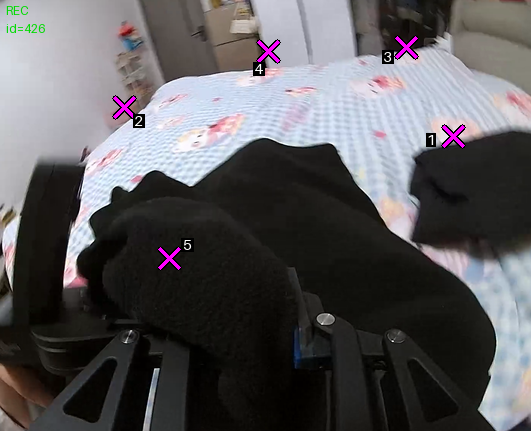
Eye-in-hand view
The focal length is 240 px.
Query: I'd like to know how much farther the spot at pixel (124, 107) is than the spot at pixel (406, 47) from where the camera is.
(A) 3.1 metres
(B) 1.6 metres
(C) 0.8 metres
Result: (C)
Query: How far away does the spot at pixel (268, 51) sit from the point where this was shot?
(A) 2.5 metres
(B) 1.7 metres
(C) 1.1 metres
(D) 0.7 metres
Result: (B)
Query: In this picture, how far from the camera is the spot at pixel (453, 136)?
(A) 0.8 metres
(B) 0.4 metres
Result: (B)
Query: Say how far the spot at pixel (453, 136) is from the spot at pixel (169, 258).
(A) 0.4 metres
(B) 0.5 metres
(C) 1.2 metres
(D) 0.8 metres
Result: (B)
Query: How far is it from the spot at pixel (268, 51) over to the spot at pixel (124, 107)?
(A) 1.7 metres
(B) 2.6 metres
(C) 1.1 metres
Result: (A)
